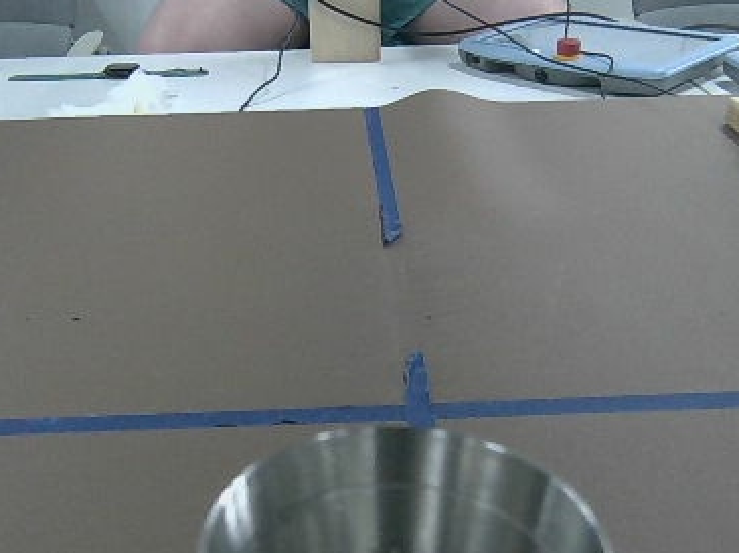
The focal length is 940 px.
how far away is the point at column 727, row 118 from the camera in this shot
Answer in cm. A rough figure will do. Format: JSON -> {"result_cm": 64}
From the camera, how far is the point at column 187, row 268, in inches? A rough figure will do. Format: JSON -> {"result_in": 18}
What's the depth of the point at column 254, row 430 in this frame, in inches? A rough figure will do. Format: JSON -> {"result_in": 13}
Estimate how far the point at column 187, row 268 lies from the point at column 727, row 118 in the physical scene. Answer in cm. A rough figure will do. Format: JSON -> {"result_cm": 39}
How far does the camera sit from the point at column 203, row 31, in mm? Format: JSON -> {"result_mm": 1405}
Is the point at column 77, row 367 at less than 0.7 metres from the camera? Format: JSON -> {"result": true}
